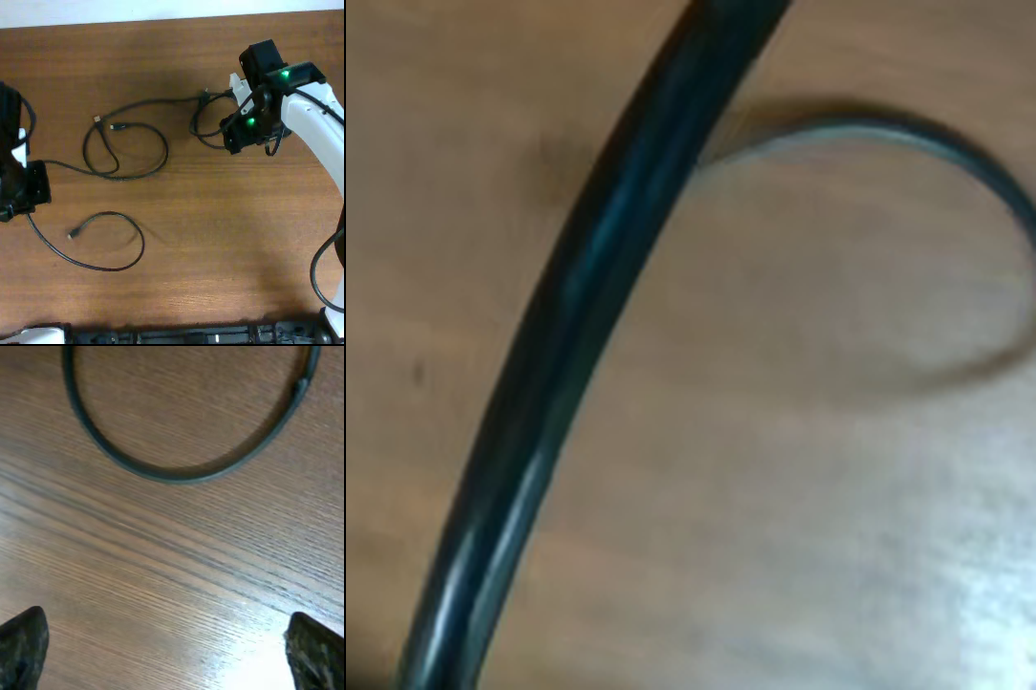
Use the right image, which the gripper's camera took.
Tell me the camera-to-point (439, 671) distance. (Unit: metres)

0.078 metres

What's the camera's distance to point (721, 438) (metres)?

0.337 metres

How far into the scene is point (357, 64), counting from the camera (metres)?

0.285 metres

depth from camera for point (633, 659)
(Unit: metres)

0.364 metres

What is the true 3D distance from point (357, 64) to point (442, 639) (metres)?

0.242 metres

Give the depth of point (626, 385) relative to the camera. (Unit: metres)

0.328 metres

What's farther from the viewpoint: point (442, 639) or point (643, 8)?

Point (643, 8)

